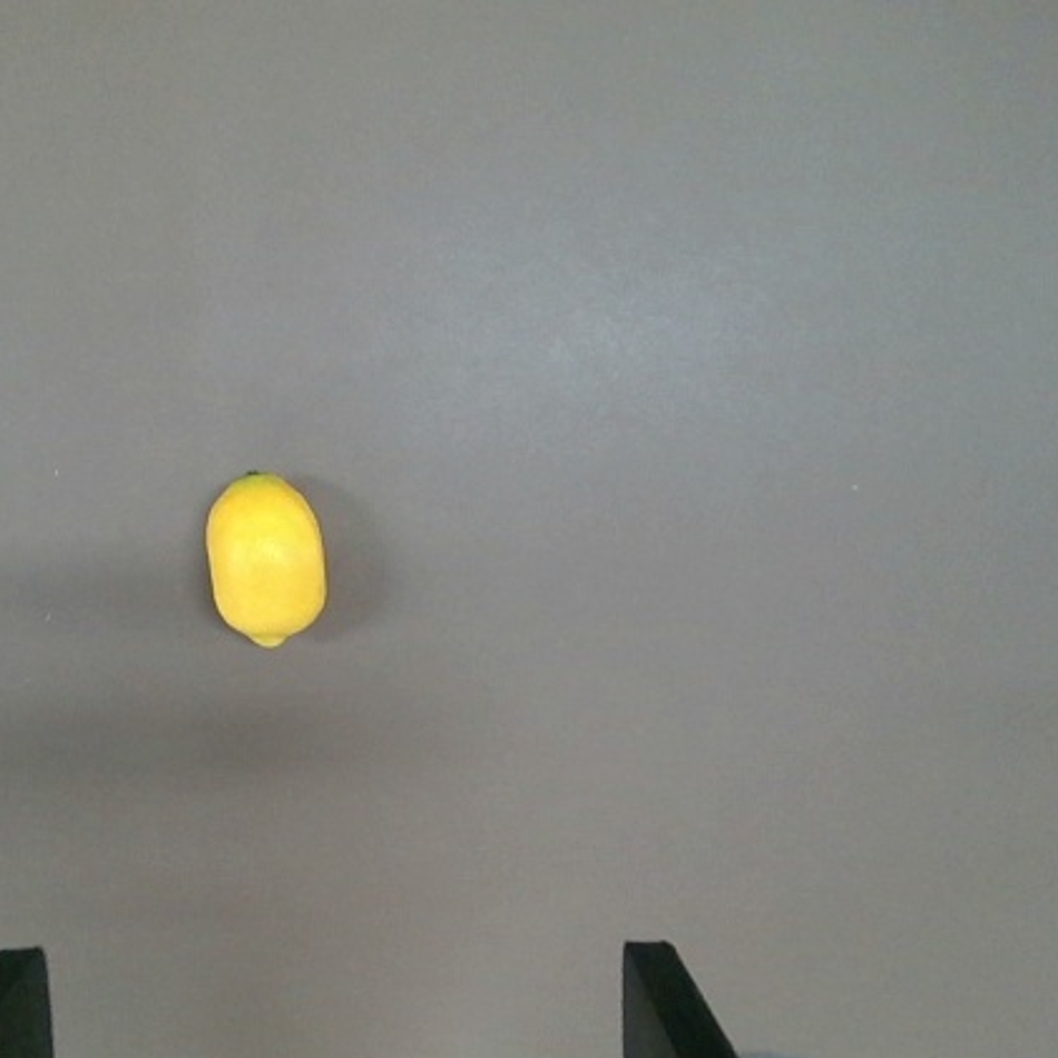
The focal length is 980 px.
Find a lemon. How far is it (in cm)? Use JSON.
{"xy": [262, 539], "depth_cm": 49.4}
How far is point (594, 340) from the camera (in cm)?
52.9
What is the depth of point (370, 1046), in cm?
60.7
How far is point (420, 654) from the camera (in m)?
0.562
